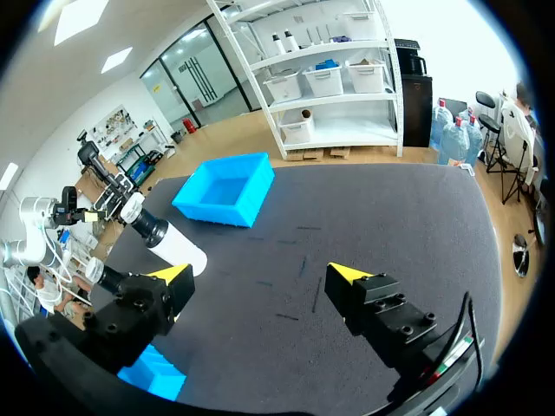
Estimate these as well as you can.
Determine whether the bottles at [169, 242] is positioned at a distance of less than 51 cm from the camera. yes
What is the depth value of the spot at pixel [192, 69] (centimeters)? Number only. 287
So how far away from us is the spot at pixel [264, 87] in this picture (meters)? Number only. 2.63
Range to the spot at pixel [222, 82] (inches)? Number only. 119
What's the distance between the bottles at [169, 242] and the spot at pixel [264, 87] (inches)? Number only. 122
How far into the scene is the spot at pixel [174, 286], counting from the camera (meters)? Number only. 0.08
